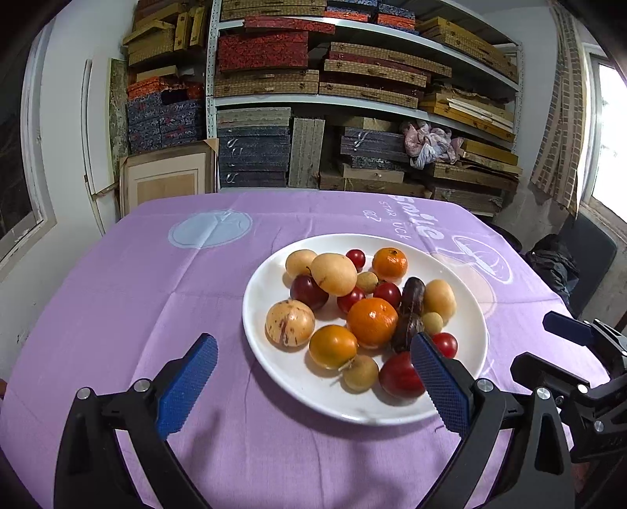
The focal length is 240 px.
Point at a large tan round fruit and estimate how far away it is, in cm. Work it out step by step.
Location: (334, 273)
Opposite edges: (317, 256), (351, 290)
Apparent span = sqrt((351 - 317)^2 + (290 - 256)^2) = 48 px
True span: about 4.8 cm
Distance from the camera = focal length * true span / apparent span = 240 * 4.8 / 48 = 24.0 cm
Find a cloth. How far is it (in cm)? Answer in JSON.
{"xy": [140, 297], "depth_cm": 25.9}
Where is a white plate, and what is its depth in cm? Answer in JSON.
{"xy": [318, 389], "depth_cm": 17.8}
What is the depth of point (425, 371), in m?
0.094
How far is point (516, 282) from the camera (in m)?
0.336
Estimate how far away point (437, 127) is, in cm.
110.0
